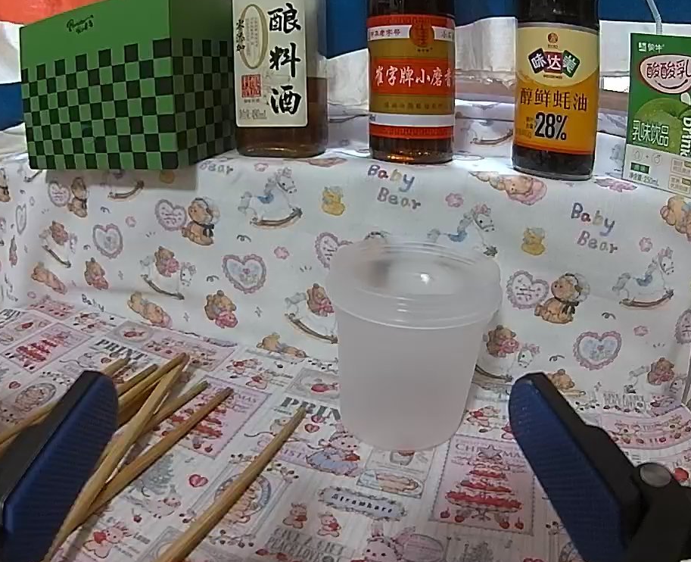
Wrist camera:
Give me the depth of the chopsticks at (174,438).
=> 25.3 cm
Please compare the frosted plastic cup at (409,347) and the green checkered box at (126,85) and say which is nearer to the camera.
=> The frosted plastic cup
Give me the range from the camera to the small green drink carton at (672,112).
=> 24.1 cm
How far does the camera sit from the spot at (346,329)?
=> 24.0 cm
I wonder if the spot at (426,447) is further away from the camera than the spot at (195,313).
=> No
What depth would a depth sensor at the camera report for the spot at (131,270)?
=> 37.0 cm
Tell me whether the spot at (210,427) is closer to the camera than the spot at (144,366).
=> Yes
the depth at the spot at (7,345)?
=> 32.7 cm
